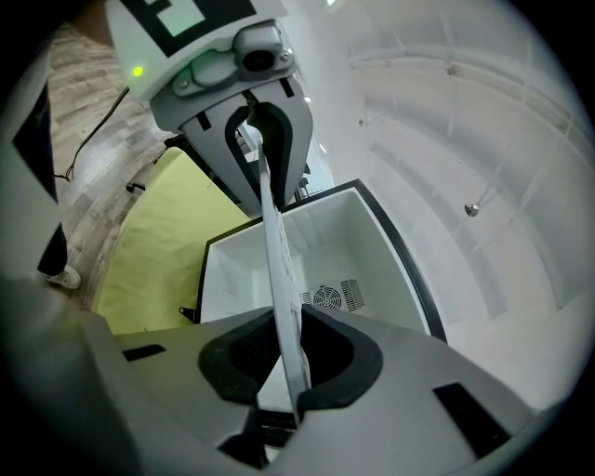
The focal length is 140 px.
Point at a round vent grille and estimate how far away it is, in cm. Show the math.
Position in the image: (327, 297)
Opposite edges: (315, 293), (341, 300)
Span in pixels = sqrt((341 - 315)^2 + (300 - 293)^2) = 27 px
True span ≈ 7.9 cm
Distance = focal length * true span / span in pixels = 140 * 7.9 / 27 = 41.0 cm
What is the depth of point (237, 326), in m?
0.062
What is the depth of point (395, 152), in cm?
259.1
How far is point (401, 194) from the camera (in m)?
3.029
